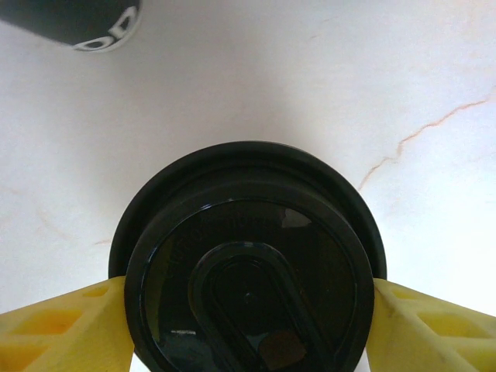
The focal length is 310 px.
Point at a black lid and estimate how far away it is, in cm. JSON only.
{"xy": [246, 247], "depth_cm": 7.7}
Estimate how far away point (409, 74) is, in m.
0.199
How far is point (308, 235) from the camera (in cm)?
8.0
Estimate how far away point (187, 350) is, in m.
0.086
